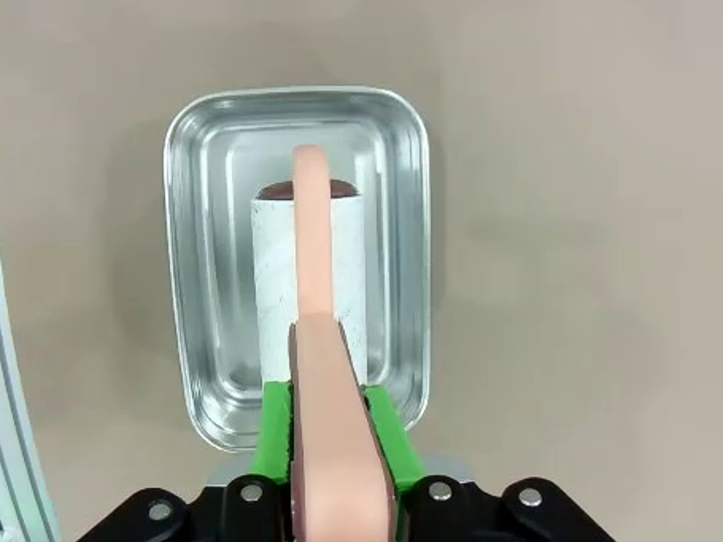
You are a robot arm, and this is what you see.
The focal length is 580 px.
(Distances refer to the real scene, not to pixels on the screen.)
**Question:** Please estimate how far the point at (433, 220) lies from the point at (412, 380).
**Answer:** 96 mm.

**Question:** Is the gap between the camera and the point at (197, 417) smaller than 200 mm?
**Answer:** No.

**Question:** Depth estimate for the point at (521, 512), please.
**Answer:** 99 mm.

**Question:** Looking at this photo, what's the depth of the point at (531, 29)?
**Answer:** 328 mm.

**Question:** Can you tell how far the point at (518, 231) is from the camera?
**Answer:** 350 mm.

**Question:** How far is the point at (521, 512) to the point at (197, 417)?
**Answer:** 214 mm.

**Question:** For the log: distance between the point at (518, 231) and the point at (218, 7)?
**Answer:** 224 mm.

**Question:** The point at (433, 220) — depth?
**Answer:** 340 mm.

